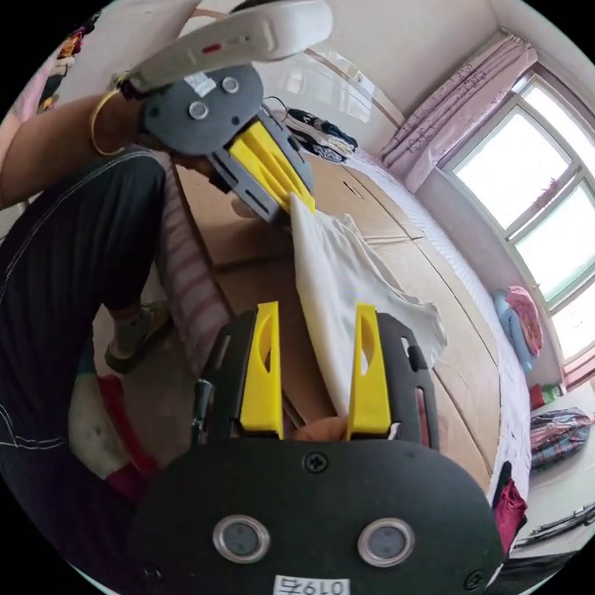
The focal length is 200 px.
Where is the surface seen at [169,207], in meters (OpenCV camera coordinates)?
(-0.249, -0.174, 0.330)

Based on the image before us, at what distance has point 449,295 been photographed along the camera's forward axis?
0.698 m

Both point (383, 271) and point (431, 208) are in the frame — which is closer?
point (383, 271)

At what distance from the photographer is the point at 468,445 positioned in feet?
0.939

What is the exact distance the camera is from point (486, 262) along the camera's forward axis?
5.413 ft

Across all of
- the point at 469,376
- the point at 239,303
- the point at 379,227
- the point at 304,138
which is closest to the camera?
the point at 239,303

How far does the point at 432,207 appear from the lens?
193.6 centimetres

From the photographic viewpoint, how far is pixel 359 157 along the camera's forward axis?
1476 mm

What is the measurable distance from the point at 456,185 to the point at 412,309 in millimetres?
2430

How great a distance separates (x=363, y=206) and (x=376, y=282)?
47.3cm

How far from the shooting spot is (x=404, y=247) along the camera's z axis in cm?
69.6

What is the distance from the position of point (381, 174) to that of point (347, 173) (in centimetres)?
90.9

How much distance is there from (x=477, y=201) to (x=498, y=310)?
1.331 meters

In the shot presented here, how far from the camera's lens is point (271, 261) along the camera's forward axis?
1.039ft

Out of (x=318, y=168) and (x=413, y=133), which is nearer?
(x=318, y=168)

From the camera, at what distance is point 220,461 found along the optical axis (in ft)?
0.142

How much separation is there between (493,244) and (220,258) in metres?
2.671

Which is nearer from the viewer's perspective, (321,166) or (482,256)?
(321,166)

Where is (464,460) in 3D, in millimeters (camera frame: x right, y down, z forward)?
(360, 361, 257)

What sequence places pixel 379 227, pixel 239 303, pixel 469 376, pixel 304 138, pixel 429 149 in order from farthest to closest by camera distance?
pixel 429 149 > pixel 304 138 > pixel 379 227 > pixel 469 376 > pixel 239 303

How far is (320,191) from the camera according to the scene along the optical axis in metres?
0.586

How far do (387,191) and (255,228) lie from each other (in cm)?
132.3

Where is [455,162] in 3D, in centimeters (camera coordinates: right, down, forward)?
(194.7, -175.3, 175.0)
